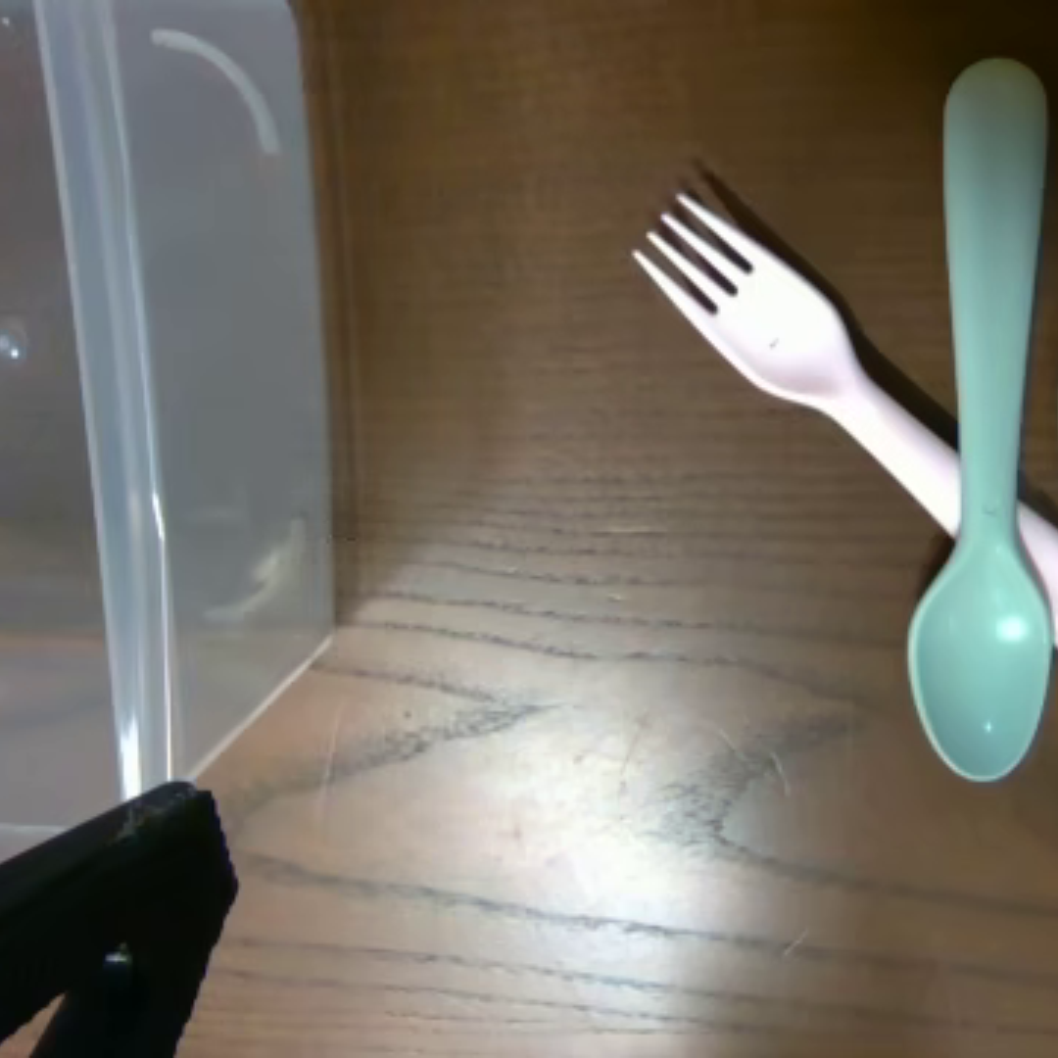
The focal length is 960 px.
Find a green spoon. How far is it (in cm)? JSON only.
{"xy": [983, 615], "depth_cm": 22.7}
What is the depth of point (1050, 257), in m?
0.216
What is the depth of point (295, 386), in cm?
24.2
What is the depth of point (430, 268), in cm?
23.2
